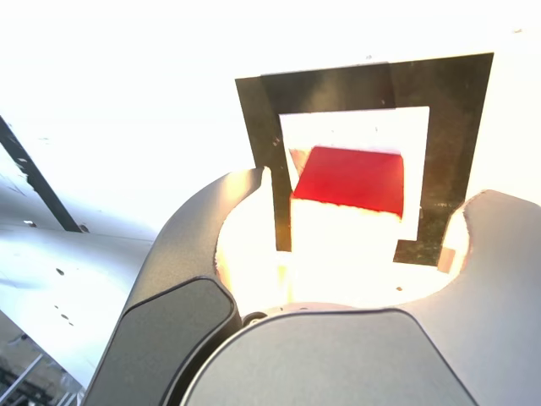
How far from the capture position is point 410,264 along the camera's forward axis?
0.584 ft

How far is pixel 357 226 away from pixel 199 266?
0.213 feet

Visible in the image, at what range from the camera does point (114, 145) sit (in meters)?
0.195

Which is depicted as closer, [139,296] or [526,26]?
[139,296]

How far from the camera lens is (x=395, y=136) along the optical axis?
137 millimetres

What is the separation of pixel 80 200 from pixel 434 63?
0.779 feet

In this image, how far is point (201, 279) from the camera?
75mm

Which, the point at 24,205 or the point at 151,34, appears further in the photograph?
the point at 24,205

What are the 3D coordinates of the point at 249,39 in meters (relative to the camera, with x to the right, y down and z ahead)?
(-0.007, -0.066, 0.132)

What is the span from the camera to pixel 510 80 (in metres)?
0.112

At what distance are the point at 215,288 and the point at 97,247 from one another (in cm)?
24.2

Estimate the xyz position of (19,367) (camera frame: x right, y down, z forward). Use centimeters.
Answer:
(-252.5, 166.1, 331.6)

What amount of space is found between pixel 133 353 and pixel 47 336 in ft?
1.822

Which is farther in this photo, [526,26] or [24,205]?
[24,205]

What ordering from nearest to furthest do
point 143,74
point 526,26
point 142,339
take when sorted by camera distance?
point 142,339
point 526,26
point 143,74

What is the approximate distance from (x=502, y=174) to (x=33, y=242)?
14.43 inches

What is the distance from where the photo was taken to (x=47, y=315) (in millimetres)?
432

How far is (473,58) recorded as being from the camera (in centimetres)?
11.2

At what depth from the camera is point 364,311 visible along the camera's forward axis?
0.199ft

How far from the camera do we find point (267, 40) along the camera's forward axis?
13.0 centimetres

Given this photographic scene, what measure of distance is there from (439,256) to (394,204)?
0.068 meters

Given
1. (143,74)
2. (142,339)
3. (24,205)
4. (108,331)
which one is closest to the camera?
(142,339)

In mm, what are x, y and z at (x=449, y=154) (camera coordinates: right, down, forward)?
(74, -20, 135)
